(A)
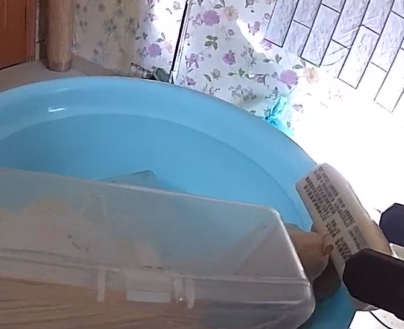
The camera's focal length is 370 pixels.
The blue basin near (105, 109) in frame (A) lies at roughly 0.278 m from the camera.
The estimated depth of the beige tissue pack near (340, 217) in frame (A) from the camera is 0.135 m.
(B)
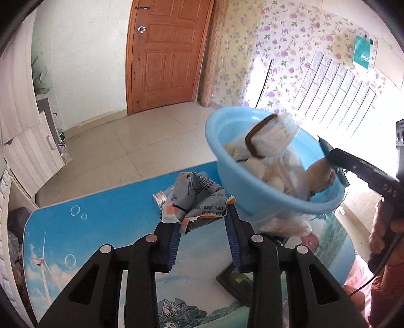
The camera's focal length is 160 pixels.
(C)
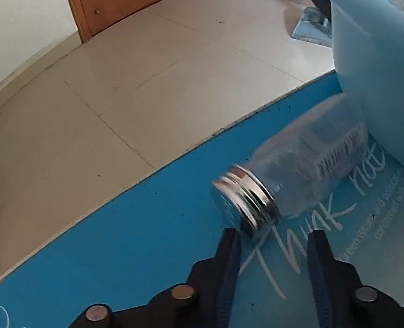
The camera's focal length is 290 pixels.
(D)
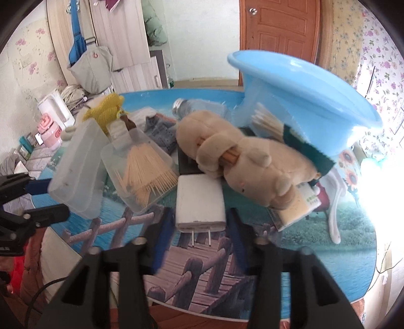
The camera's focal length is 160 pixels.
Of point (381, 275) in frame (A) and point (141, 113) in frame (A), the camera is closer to point (381, 275) in frame (A).
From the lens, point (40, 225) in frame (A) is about 0.079 m away.
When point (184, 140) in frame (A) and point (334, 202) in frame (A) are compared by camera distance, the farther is point (184, 140) in frame (A).
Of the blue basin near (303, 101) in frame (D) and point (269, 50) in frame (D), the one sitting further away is point (269, 50) in frame (D).
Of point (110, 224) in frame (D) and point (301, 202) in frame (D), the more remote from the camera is point (110, 224) in frame (D).
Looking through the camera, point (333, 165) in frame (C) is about 0.122 m away.
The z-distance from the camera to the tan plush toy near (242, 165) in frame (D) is 0.095 m.
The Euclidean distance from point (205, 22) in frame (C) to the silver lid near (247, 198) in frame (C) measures 1.355 m.
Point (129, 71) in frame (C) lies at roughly 1.120 m from the camera.
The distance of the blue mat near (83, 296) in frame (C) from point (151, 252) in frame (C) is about 0.045 m.
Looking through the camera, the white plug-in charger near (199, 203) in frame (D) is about 0.114 m away.
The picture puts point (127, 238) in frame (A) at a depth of 0.084 m.
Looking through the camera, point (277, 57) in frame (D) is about 0.220 m away.
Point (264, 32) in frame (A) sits 1.258 m from the camera.
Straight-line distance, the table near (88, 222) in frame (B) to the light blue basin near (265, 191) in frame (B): 0.229 m.
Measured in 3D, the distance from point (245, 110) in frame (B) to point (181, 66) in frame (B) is 1.518 m.
